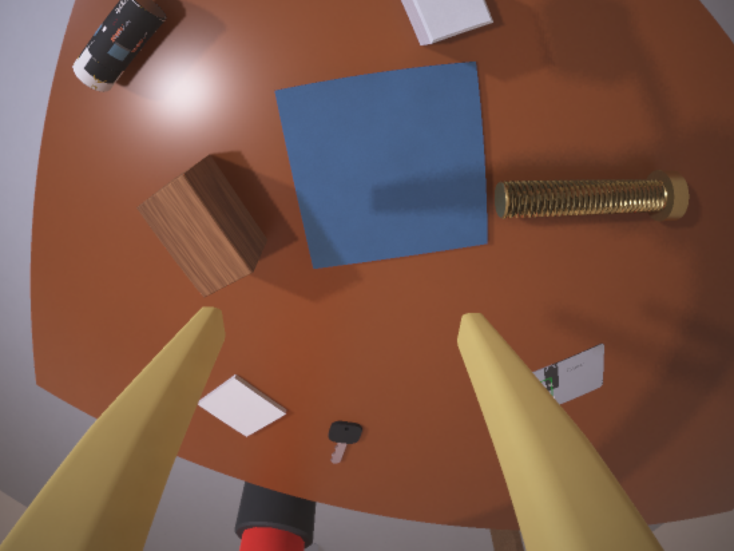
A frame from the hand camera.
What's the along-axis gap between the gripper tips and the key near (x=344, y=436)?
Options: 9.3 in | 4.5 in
4.5 in

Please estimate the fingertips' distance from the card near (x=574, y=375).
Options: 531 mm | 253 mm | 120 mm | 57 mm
253 mm

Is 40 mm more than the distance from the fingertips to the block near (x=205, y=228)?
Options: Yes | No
No

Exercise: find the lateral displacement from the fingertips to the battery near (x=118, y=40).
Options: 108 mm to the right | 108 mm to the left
108 mm to the left

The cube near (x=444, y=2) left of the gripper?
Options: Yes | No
No

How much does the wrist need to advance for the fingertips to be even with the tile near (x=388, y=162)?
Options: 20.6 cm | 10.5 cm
10.5 cm

